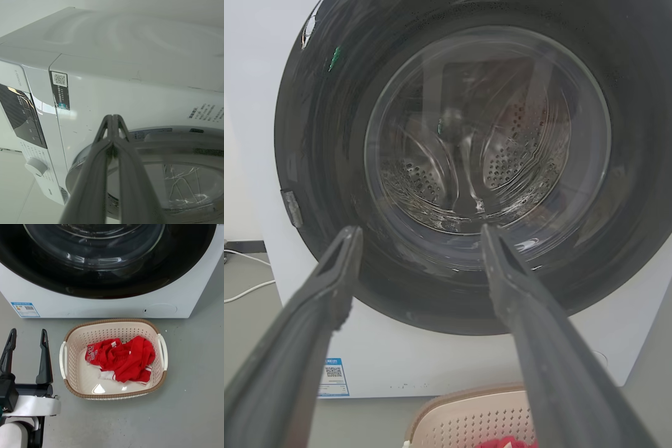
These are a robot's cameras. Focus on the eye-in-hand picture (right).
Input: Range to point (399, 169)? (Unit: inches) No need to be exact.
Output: Approximately 17in.
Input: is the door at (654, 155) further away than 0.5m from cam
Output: no
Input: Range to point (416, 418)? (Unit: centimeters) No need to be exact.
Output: That's 44cm.
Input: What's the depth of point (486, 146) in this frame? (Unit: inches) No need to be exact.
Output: Approximately 17in.
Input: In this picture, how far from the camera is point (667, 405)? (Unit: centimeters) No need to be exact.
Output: Looks like 62cm.
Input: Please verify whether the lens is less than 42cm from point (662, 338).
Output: no
